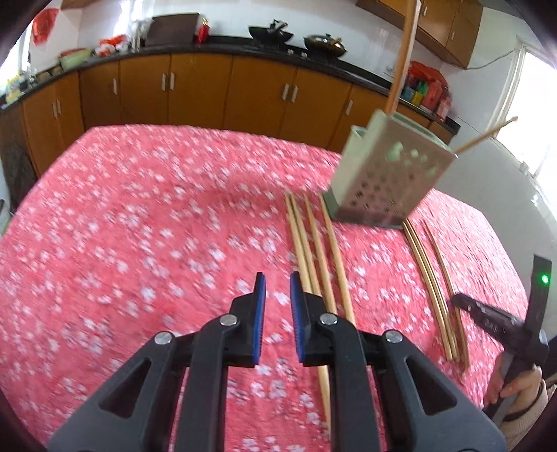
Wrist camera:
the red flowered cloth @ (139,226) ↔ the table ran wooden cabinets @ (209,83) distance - 126.6 centimetres.
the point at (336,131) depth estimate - 140.0 centimetres.
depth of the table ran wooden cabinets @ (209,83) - 105.4 centimetres.
